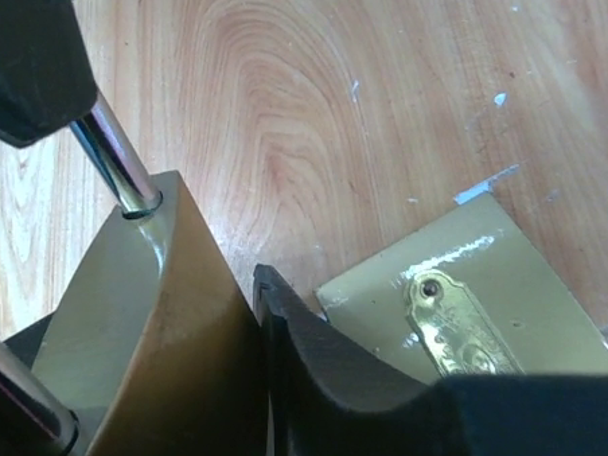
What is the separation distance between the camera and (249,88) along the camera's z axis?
183 millimetres

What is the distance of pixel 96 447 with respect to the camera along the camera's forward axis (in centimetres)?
6.7

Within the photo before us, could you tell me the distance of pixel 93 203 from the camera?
0.18 metres

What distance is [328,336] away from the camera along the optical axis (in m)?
0.10

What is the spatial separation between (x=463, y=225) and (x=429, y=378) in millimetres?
38

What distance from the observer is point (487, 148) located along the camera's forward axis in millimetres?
165

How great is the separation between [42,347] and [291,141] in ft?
0.35

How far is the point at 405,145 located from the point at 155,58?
90mm

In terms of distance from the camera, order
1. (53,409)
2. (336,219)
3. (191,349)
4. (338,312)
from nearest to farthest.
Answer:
(53,409)
(191,349)
(338,312)
(336,219)

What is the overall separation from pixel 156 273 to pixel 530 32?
0.442 ft

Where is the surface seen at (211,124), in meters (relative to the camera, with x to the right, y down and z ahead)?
(-0.030, -0.033, 0.183)

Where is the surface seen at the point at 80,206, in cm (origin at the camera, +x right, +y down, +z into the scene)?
(-7.5, -0.7, 18.5)

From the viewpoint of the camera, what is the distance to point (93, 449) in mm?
66

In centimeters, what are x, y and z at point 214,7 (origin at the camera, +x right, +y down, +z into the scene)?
(-3.1, -7.6, 19.3)

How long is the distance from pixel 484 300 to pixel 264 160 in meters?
0.07

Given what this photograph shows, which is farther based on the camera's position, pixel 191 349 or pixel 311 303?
pixel 311 303

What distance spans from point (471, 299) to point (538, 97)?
0.204ft

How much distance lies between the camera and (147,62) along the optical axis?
0.636ft

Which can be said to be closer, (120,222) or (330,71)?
(120,222)

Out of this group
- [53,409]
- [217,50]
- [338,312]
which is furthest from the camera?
[217,50]

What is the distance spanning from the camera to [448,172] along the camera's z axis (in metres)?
0.17

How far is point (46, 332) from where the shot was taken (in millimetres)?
90

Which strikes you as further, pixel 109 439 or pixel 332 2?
pixel 332 2
